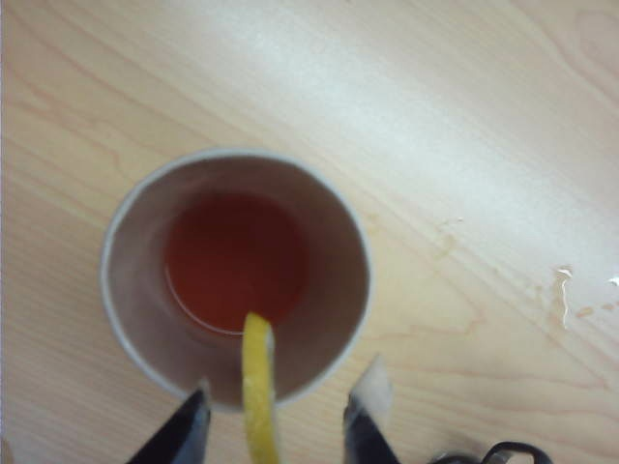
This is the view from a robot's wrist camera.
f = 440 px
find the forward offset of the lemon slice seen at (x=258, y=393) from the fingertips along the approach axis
0.7 cm
